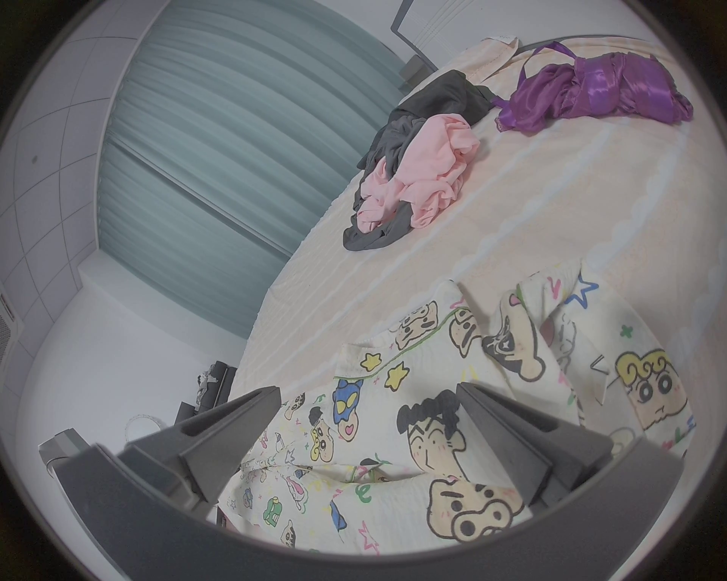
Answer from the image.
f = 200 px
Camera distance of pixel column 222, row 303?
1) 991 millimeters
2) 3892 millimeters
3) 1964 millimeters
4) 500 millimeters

3

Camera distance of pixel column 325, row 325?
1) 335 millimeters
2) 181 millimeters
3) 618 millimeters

1

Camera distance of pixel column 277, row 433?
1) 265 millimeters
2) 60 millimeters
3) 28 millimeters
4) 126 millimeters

1

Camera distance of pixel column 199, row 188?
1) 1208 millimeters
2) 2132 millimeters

1

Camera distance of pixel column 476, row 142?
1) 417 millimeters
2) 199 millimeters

2

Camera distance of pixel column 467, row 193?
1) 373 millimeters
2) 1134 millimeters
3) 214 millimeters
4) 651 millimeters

3

